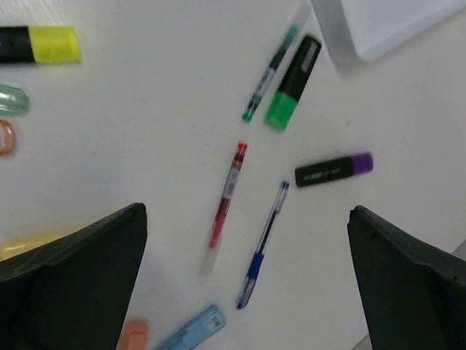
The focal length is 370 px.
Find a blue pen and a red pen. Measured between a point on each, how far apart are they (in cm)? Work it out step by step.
Blue pen: pixel (255, 266), depth ≈ 40.9 cm
Red pen: pixel (238, 158), depth ≈ 38.0 cm
Gap across the image ≈ 11.9 cm
Depth gap = 40.9 - 38.0 = 2.9 cm
Distance = √(gap across the image² + depth gap²) = √(11.9² + 2.9²) = 12.2 cm
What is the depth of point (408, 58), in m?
0.481
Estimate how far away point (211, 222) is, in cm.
38.2
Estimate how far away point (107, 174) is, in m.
0.328
